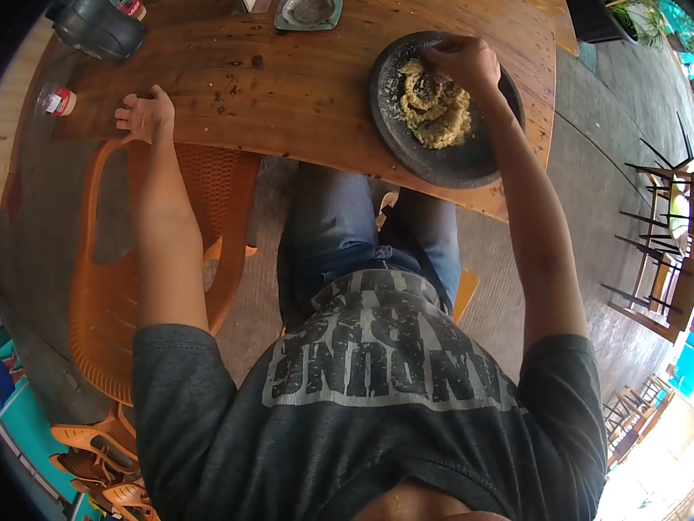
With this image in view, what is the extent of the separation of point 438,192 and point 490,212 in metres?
0.107

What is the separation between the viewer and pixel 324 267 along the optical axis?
1.474ft

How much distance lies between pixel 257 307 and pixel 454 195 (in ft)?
2.808

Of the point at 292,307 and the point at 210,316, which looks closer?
the point at 292,307

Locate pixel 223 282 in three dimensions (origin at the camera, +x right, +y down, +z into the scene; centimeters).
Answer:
(-25.3, 4.4, 50.3)

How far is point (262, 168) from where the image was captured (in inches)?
34.92

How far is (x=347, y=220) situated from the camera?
18.24 inches

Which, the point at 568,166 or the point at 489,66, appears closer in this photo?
the point at 489,66

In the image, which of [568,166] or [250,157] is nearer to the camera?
[250,157]

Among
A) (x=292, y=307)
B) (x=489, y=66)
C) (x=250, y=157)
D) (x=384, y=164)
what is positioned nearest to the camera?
(x=489, y=66)

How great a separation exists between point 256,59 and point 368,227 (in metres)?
0.359

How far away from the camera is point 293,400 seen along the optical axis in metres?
0.168

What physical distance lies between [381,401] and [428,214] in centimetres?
40.8

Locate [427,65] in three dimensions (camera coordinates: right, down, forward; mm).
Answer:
(107, -273, 286)

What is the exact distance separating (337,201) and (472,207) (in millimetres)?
236

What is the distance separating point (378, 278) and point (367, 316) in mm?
154

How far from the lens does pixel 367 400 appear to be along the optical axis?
0.584 ft

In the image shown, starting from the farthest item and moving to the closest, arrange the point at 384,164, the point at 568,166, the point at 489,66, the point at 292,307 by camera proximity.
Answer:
the point at 568,166 > the point at 292,307 > the point at 384,164 > the point at 489,66

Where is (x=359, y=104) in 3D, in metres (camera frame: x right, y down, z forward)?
(0.015, -0.235, 0.352)

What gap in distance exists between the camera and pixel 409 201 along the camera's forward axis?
1.773 ft

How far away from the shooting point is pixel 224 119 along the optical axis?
1.103ft

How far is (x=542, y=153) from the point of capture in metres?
0.377

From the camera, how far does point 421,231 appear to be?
0.502 m
